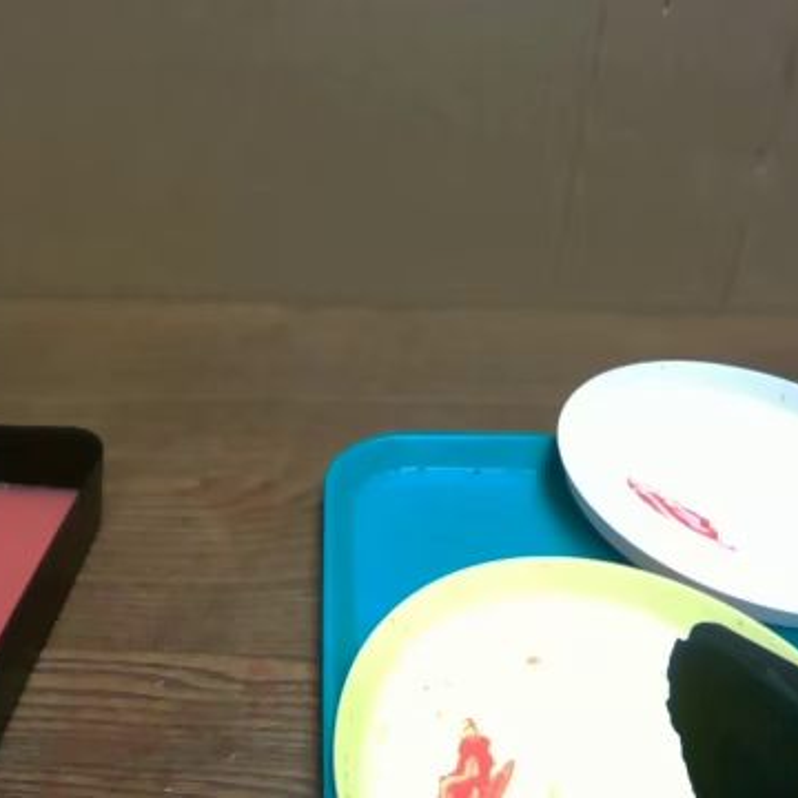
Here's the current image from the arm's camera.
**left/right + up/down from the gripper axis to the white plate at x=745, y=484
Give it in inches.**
Right: 8.8 in, down: 5.3 in.

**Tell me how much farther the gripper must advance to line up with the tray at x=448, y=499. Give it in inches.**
Approximately 9.8 in.

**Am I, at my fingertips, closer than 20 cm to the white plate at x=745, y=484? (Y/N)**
N.

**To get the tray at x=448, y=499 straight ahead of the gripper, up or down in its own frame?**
Down.

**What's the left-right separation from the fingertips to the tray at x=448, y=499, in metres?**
Right: 0.065 m.

